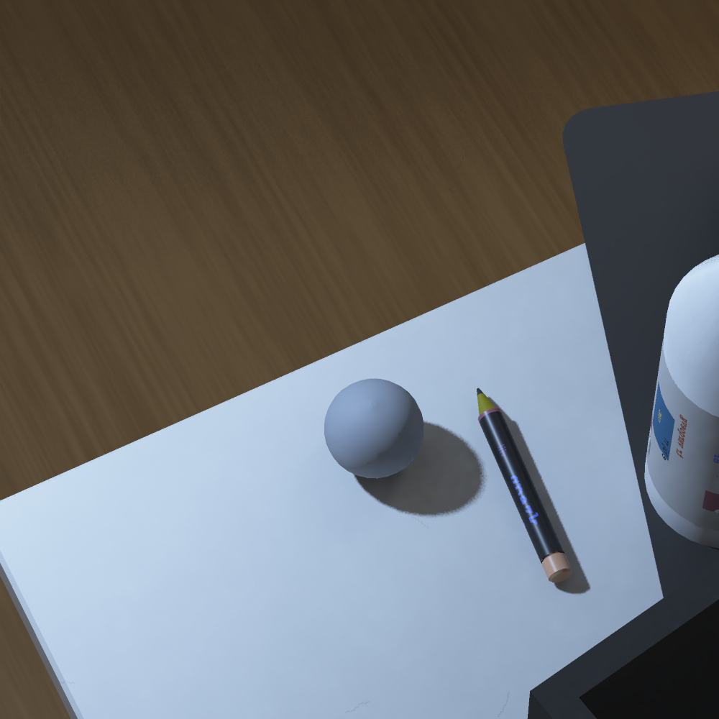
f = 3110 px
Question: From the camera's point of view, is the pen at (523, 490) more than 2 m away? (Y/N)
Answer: N

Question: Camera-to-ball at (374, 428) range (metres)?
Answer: approximately 1.22 m

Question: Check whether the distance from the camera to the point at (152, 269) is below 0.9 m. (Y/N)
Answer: N

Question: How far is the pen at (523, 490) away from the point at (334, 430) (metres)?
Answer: approximately 0.08 m

